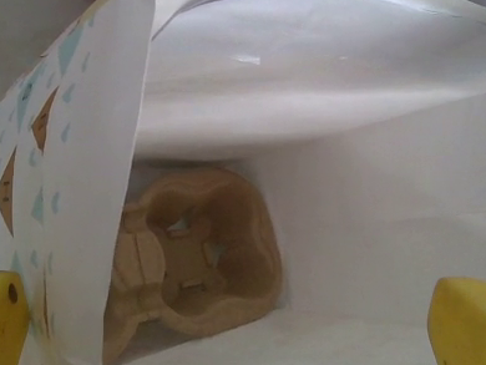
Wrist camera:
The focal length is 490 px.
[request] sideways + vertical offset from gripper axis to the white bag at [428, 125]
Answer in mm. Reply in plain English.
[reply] Aligning the claw with the white bag at [428, 125] in the gripper's frame takes 106 millimeters right and 45 millimeters down.
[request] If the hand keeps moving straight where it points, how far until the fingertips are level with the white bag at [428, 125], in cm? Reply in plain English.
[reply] The forward offset of the white bag at [428, 125] from the gripper's fingertips along the gripper's axis is 16.4 centimeters.
